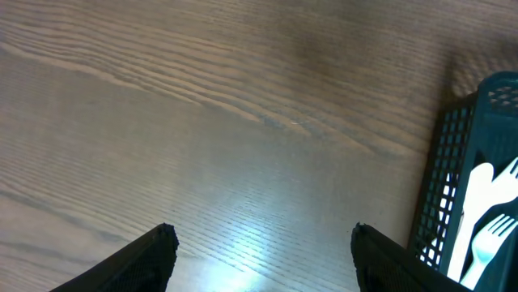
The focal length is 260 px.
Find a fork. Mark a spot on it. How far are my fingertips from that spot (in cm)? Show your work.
Where the fingertips would meet: pixel (258, 239), depth ≈ 9.5 cm
Fork: pixel (490, 238), depth ≈ 27.7 cm
Forward = object depth - fingertip depth = 27.7 - 9.5 = 18.2 cm
Right of the fingertips ≈ 24.5 cm
Down from the fingertips ≈ 6.5 cm
Total distance = sqrt(forward^2 + right^2 + down^2) = sqrt(18.2^2 + 24.5^2 + 6.5^2) = 31.2 cm
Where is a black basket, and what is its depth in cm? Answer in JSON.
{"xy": [475, 133], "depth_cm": 21.2}
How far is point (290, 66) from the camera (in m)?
0.311
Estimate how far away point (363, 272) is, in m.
0.088
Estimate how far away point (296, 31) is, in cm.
31.0
